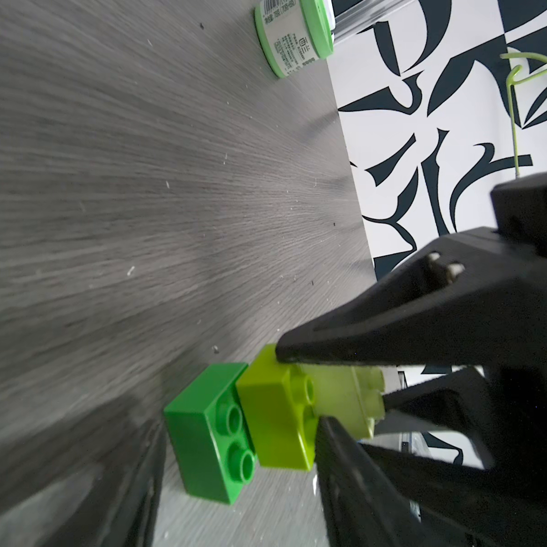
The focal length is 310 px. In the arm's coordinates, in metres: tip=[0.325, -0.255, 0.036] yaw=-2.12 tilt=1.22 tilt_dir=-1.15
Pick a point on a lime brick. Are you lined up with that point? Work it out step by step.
Lime brick: at (277, 421)
Spot straight below the gripper: (227, 434)
Offset right in the picture ≈ 0.010 m
Offset up in the picture ≈ 0.004 m
Picture right, in the arm's axes = (cos(yaw), sin(yaw)) = (cos(-2.12), sin(-2.12)) = (-0.522, -0.853)
Picture up, in the arm's axes = (-sin(yaw), cos(yaw)) = (0.853, -0.522)
Move = offset right * picture right + offset up * picture up = 0.010 * (-0.522, -0.853) + 0.004 * (0.853, -0.522) = (-0.002, -0.011) m
New position = tip + move = (0.325, -0.255) + (-0.002, -0.011) = (0.323, -0.266) m
Distance to move = sqrt((-0.002)^2 + (-0.011)^2) = 0.011 m
Lined up (within 0.02 m)? 0.011 < 0.02, so yes
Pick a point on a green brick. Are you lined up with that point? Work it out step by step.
Green brick: at (206, 440)
Spot straight below the gripper: (227, 434)
Offset right in the picture ≈ -0.006 m
Offset up in the picture ≈ -0.001 m
Picture right, in the arm's axes = (cos(yaw), sin(yaw)) = (cos(-2.12), sin(-2.12)) = (-0.522, -0.853)
Picture up, in the arm's axes = (-sin(yaw), cos(yaw)) = (0.853, -0.522)
Move = offset right * picture right + offset up * picture up = -0.006 * (-0.522, -0.853) + (-0.001) * (0.853, -0.522) = (0.002, 0.006) m
New position = tip + move = (0.325, -0.255) + (0.002, 0.006) = (0.327, -0.249) m
Distance to move = sqrt(0.002^2 + 0.006^2) = 0.006 m
Lined up (within 0.02 m)? 0.006 < 0.02, so yes
